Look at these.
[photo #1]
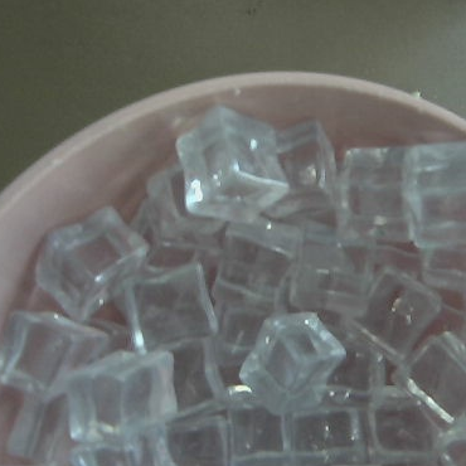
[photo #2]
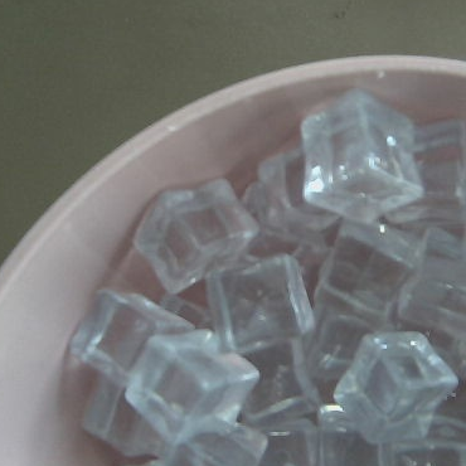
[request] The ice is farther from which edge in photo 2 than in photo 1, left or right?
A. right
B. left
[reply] B
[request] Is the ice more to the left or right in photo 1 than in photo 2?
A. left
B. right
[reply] A
